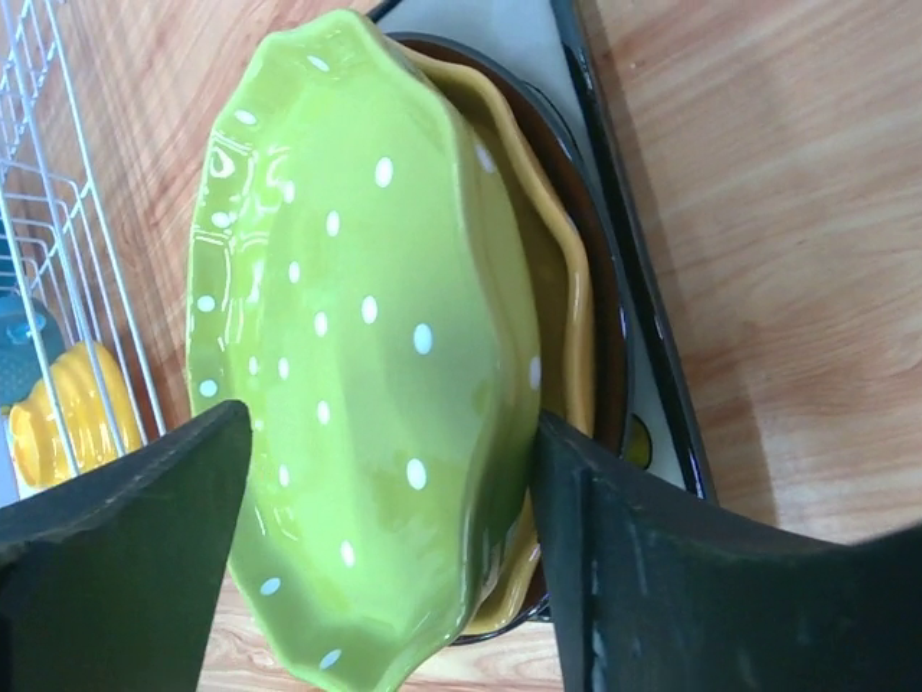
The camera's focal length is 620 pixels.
What is the depth value of the green-dotted plate near (363, 330)? (in cm) -> About 18.0 centimetres.
lateral offset of the green-dotted plate near (363, 330) from the gripper fingers? (in cm) -> 0.8 centimetres to the left.
